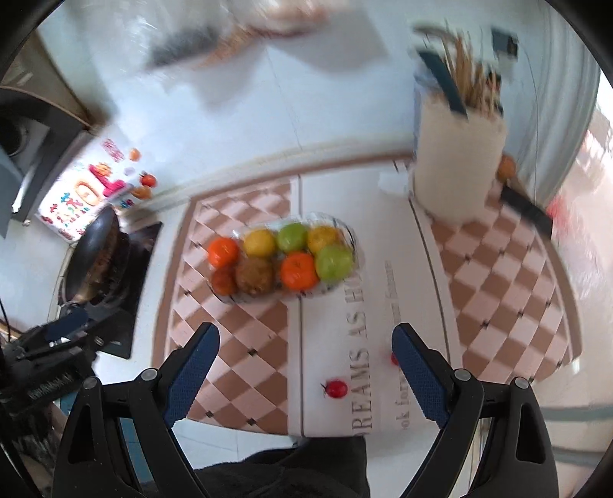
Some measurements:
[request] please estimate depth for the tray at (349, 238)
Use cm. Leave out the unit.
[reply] 39.3
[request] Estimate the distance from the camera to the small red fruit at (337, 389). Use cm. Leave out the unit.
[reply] 28.6
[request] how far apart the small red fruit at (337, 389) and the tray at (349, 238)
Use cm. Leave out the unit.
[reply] 24.0
